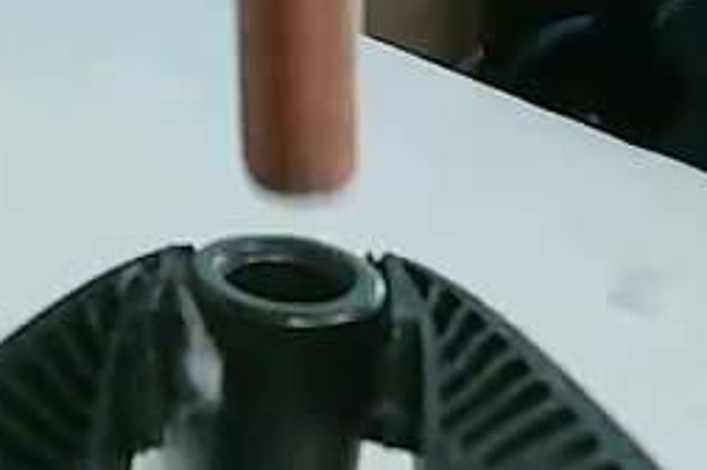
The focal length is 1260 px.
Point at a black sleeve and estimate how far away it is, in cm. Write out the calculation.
Pixel: (272, 460)
Edge pixels: (163, 435), (358, 450)
Apparent span = √((358 − 163)² + (450 − 435)²) = 196 px
Physical span ≈ 1.9 cm
Distance = focal length × physical span / apparent span = 1260 × 1.9 / 196 = 12.2 cm
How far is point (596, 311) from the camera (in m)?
0.383
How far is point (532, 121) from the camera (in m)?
0.491
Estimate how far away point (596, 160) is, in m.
0.468
